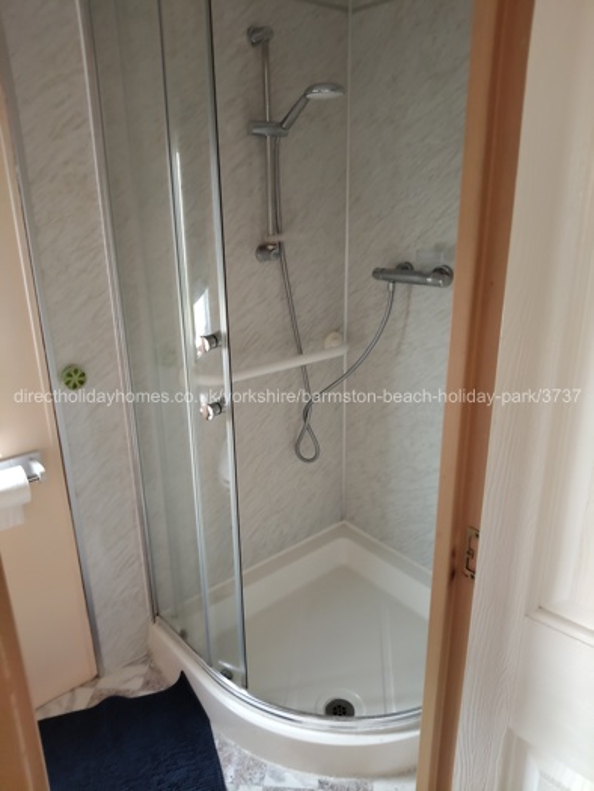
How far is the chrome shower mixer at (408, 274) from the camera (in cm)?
180.9
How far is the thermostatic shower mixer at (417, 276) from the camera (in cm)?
180.9
